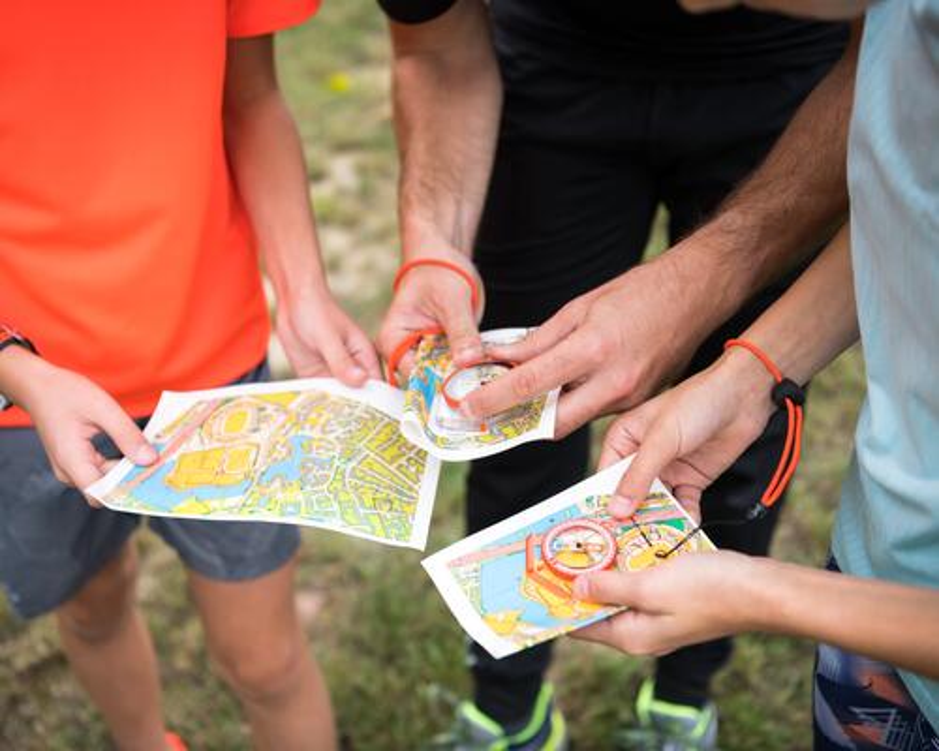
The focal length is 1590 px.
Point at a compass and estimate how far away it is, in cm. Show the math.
Pixel: (579, 547)
Endpoints: (541, 551), (615, 545)
Apparent span = √((615 − 541)² + (551 − 545)²) = 74 px
Actual span ≈ 5.3 cm
Distance from the camera = focal length × actual span / apparent span = 1590 × 5.3 / 74 = 113.9 cm
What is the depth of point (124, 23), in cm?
119.2
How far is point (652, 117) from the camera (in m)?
1.322
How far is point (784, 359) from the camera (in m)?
1.169
